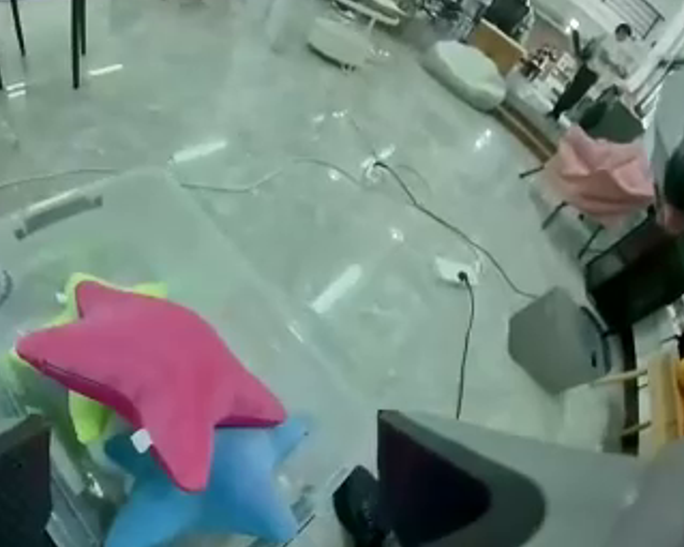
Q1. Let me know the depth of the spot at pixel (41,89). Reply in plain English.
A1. Relative to the camera, the spot at pixel (41,89) sits at a depth of 30.2 inches.

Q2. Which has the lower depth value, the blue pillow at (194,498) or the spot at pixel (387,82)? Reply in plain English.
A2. Of the spot at pixel (387,82) and the blue pillow at (194,498), the one nearer the lens is the blue pillow at (194,498).

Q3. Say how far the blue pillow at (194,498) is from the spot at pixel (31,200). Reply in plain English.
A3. Straight-line distance, the blue pillow at (194,498) to the spot at pixel (31,200): 33.6 inches.

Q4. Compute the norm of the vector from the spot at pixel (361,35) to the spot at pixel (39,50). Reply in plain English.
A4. The 3D distance between the spot at pixel (361,35) and the spot at pixel (39,50) comes to 75.8 inches.

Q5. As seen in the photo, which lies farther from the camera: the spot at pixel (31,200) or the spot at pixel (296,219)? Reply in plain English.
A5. For the spot at pixel (31,200) versus the spot at pixel (296,219), the deeper object is the spot at pixel (296,219).

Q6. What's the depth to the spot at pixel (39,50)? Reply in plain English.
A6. From the look of it, the spot at pixel (39,50) is 33.5 inches from the camera.

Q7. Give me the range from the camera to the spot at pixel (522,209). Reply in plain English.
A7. Along the camera's viewing axis, the spot at pixel (522,209) is 82.6 inches out.

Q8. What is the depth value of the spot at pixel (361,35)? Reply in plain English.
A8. From where the picture was taken, the spot at pixel (361,35) is about 75.7 inches away.

